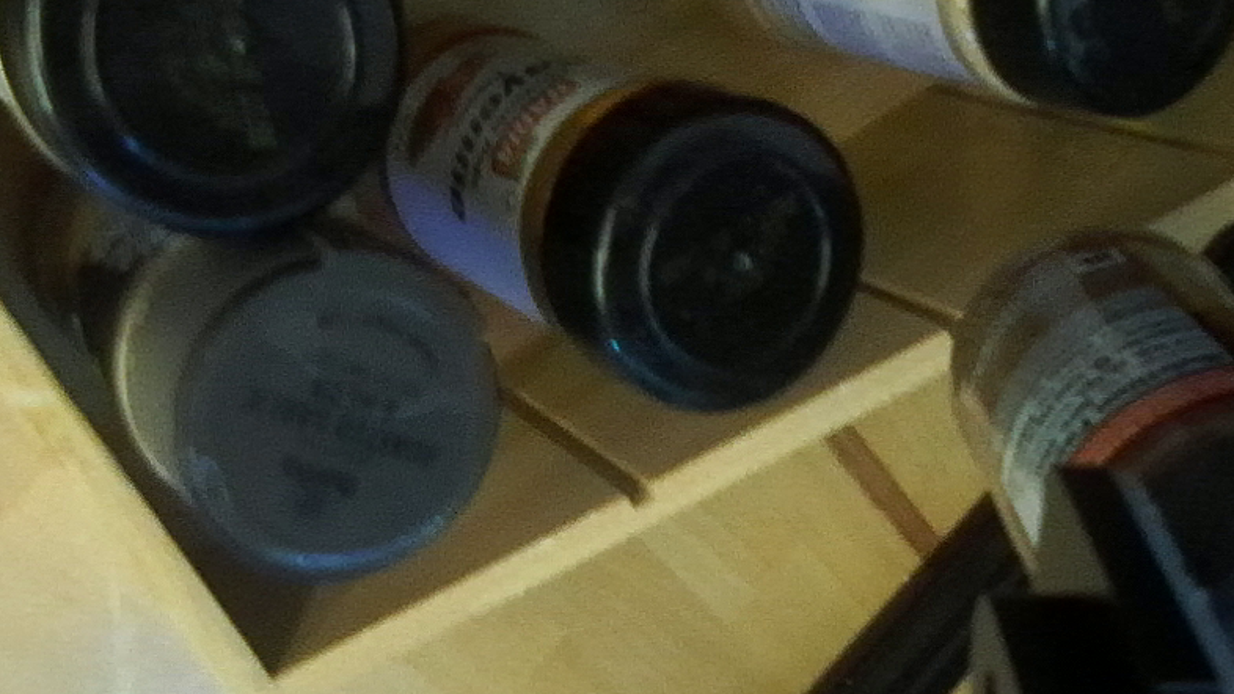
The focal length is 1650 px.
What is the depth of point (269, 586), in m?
0.283
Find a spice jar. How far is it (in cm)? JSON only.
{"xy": [1126, 372], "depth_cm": 19.0}
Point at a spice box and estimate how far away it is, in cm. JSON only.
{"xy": [975, 184], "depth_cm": 32.0}
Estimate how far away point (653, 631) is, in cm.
39.4
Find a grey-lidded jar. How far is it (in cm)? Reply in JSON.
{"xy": [330, 410], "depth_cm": 20.2}
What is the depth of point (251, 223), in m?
0.195
